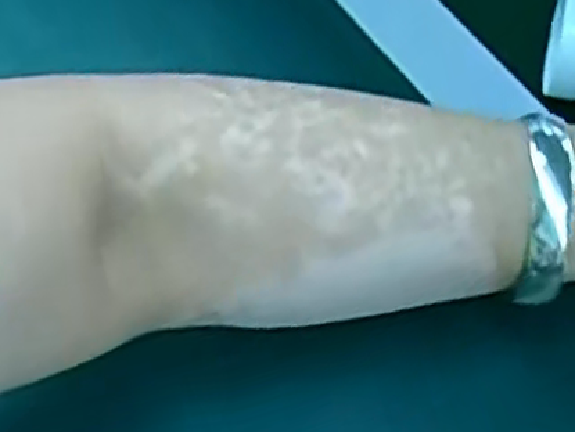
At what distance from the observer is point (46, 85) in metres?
0.296

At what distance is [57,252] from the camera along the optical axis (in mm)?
289

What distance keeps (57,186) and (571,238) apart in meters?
0.161

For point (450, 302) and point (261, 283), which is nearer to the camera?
point (261, 283)

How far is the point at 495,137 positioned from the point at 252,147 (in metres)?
0.084

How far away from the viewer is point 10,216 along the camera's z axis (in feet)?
0.954

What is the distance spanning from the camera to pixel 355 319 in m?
0.335

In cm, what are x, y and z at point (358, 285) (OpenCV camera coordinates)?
(2.3, 2.3, 32.1)

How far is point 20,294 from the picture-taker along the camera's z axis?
281 millimetres

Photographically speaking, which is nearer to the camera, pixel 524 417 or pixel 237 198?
pixel 237 198

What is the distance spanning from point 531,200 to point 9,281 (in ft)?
0.527

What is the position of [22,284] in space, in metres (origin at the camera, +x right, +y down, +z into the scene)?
(-0.075, 0.019, 0.284)

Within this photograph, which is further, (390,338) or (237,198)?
(390,338)

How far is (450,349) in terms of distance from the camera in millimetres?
344

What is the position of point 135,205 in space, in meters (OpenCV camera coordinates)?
(-0.044, -0.003, 0.289)

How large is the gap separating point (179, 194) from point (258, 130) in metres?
0.030

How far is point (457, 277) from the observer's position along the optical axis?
32.5 cm

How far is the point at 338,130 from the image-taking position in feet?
0.990

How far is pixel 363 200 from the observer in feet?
0.976

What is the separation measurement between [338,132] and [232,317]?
70 millimetres

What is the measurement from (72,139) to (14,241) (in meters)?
0.034
